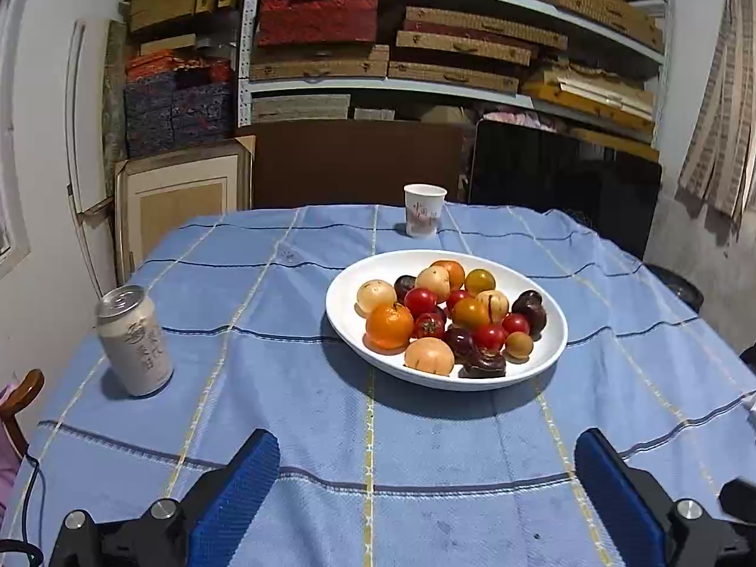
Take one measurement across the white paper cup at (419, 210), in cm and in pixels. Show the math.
Physical size ≈ 6.0 cm
Opposite edges: (406, 210), (442, 210)
Size in pixels = 442 − 406 = 36 px
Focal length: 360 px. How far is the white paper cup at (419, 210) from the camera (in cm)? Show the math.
Depth = focal length × physical size / size in pixels = 360 × 6.0 / 36 = 60.0 cm
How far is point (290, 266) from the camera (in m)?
0.48
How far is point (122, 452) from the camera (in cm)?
21.0
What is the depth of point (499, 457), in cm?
26.9
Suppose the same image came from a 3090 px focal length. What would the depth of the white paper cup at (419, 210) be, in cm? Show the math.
Depth = focal length × physical size / size in pixels = 3090 × 6.0 / 36 = 515.0 cm
